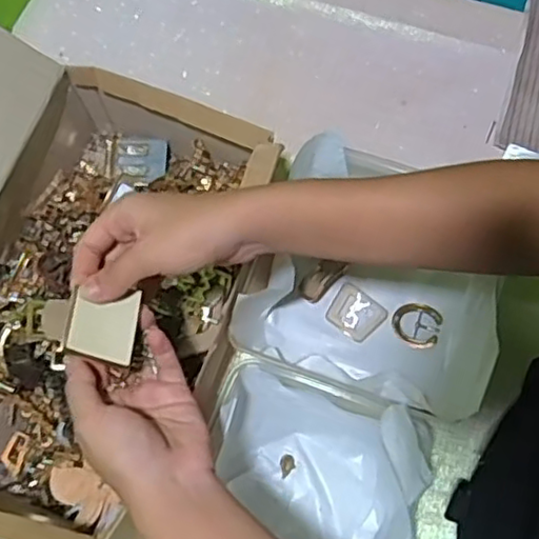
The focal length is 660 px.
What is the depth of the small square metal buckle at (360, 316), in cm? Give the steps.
Opposite edges: (334, 296), (376, 329)
Real span ≈ 4.7 cm
Apparent span = √((376 - 334)² + (329 - 296)²) = 53 px
Distance = focal length · real span / apparent span = 660 · 4.7 / 53 = 58.5 cm
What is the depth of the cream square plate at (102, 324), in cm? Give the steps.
Opposite edges: (66, 327), (139, 327)
Real span ≈ 4.4 cm
Apparent span = 139 - 66 = 73 px
Distance = focal length · real span / apparent span = 660 · 4.4 / 73 = 39.8 cm
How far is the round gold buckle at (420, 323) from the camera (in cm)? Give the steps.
Opposite edges: (391, 322), (443, 322)
Real span ≈ 4.5 cm
Apparent span = 443 - 391 = 52 px
Distance = focal length · real span / apparent span = 660 · 4.5 / 52 = 57.1 cm
